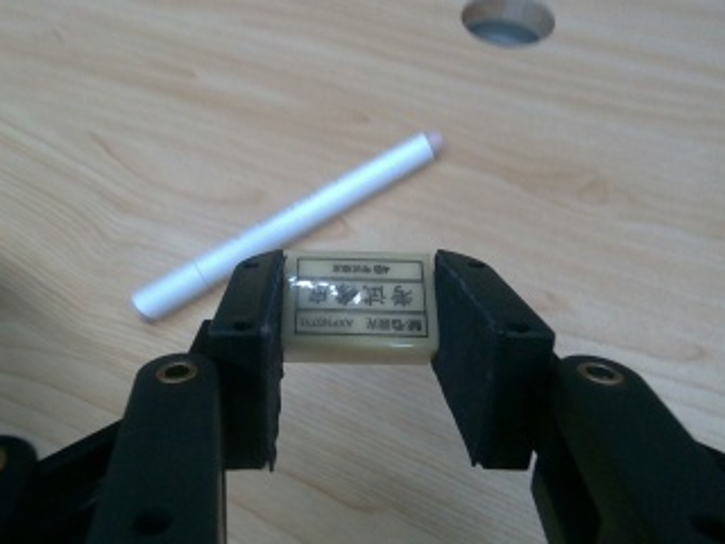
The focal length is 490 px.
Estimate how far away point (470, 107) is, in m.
0.237
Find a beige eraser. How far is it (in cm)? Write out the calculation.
Position in the image: (359, 318)
Endpoints: (359, 252), (359, 361)
Span in pixels = 361 - 252 = 109 px
Actual span: about 2.2 cm
Distance from the camera = focal length * actual span / span in pixels = 490 * 2.2 / 109 = 9.9 cm
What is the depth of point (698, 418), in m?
0.159
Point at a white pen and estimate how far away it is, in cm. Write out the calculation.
Position in the image: (175, 289)
Endpoints: (140, 309), (440, 140)
Span in pixels = sqrt((440 - 140)^2 + (309 - 140)^2) = 344 px
Actual span: about 14.2 cm
Distance from the camera = focal length * actual span / span in pixels = 490 * 14.2 / 344 = 20.2 cm
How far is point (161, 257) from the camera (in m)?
0.204
